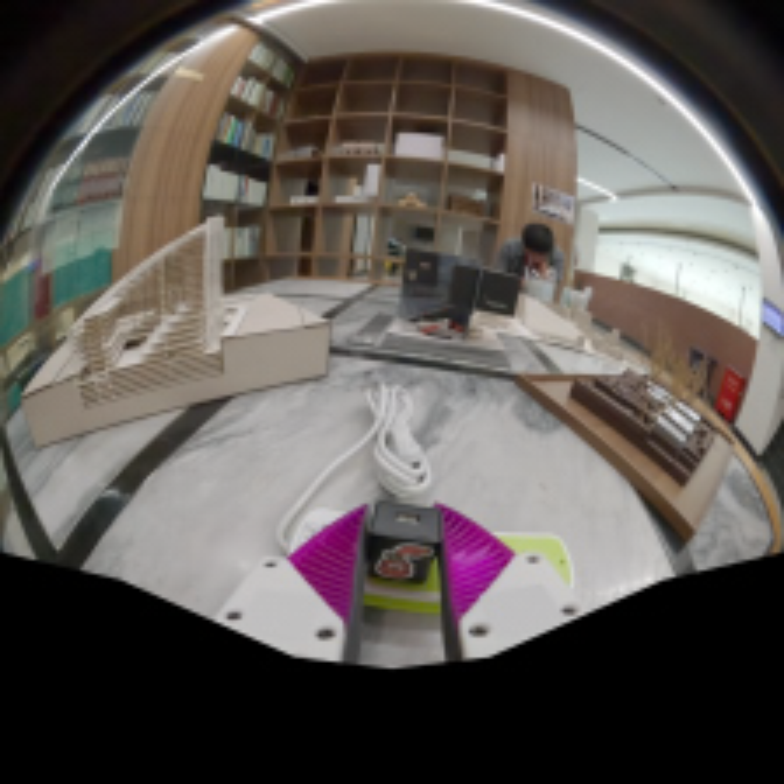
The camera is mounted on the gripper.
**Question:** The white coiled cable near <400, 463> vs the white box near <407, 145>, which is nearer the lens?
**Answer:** white coiled cable

